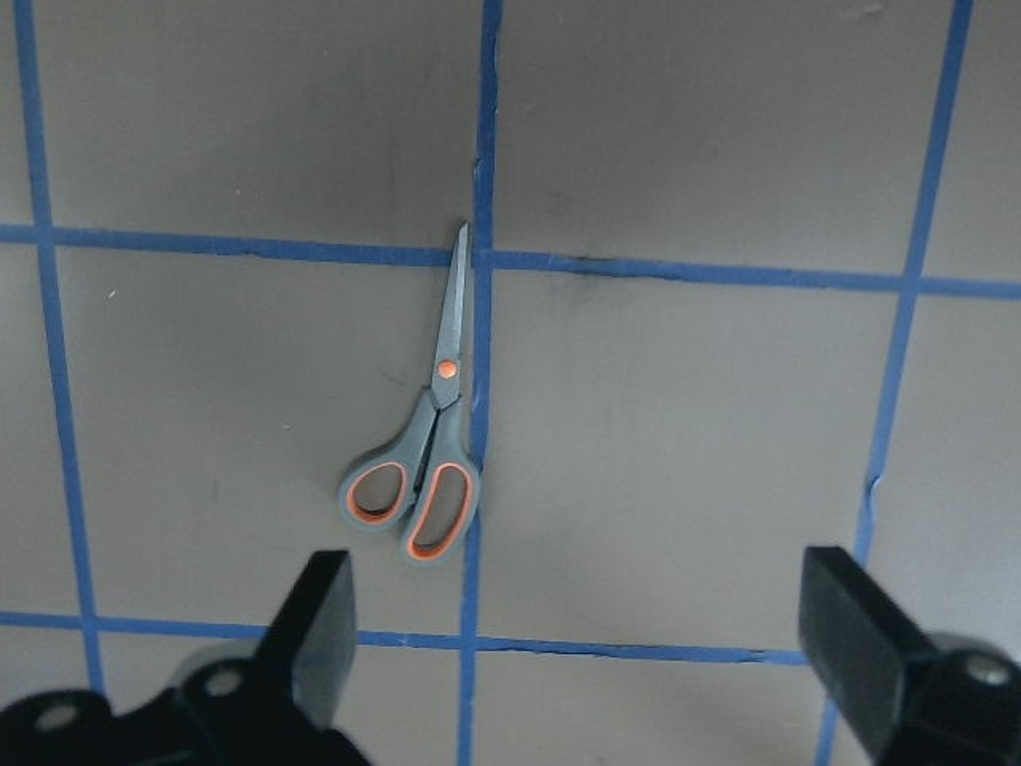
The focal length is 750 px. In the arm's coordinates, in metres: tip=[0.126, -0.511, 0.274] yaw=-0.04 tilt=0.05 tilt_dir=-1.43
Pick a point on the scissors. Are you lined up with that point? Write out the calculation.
Scissors: pixel (426, 455)
Where the gripper would land: (550, 326)
Gap right in the picture ≈ -0.074 m
Gap up in the picture ≈ -0.077 m
Picture right, in the arm's axes = (cos(yaw), sin(yaw)) = (cos(-0.04), sin(-0.04)) = (0.999, -0.040)
Picture up, in the arm's axes = (-sin(yaw), cos(yaw)) = (0.040, 0.999)
Move = gap right × picture right + gap up × picture up = -0.074 × (0.999, -0.040) + (-0.077) × (0.040, 0.999) = (-0.077, -0.074) m
New position = tip + move = (0.126, -0.511) + (-0.077, -0.074) = (0.049, -0.585) m
Length of the move = √((-0.077)² + (-0.074)²) = 0.107 m
Lined up (within 0.02 m)? 0.107 ≥ 0.02, so no
